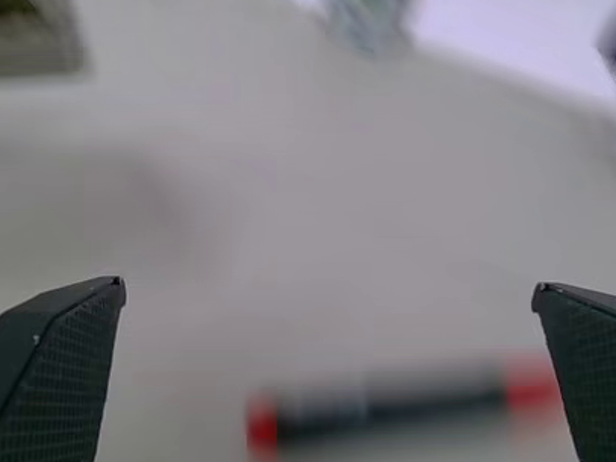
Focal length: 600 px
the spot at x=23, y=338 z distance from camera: 6.8 centimeters
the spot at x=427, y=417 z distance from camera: 18.8 centimeters
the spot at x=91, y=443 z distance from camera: 8.1 centimeters
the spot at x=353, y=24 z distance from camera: 58.2 centimeters
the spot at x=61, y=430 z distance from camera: 7.0 centimeters
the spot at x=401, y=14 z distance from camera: 59.4 centimeters
